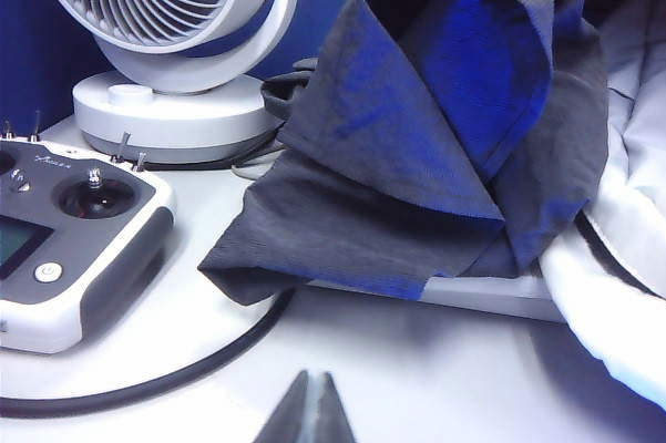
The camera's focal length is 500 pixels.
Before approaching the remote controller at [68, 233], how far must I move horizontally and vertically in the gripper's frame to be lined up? You'd move 16.9 cm to the left and 9.5 cm down.
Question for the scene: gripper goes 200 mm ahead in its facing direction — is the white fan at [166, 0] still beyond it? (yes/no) Yes.
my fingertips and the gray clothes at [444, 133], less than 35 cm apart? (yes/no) Yes.
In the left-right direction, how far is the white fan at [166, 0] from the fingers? About 16.9 cm to the left.
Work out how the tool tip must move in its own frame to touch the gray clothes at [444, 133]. In the end effector's own frame, reaching the gray clothes at [444, 133] takes a move of 5.3 cm to the right, 3.5 cm down and 19.5 cm forward.
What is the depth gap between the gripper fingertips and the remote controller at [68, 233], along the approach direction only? 18.1 cm or so.
